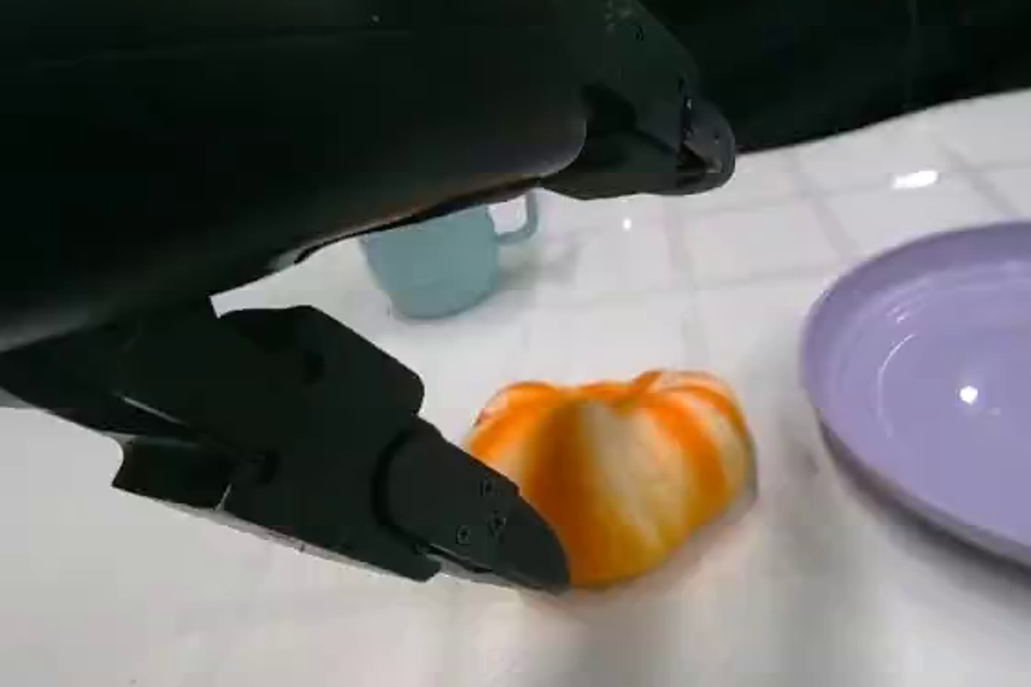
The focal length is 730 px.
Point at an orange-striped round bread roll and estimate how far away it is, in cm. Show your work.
Location: (627, 467)
Edge pixels: (574, 388), (688, 535)
Apparent size = sqrt((688 - 574)**2 + (535 - 388)**2) = 186 px
Physical size ~ 6.3 cm
Depth = focal length * physical size / apparent size = 730 * 6.3 / 186 = 24.7 cm
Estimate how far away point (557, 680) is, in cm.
21.1
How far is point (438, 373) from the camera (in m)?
0.358
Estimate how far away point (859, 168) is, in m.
0.467
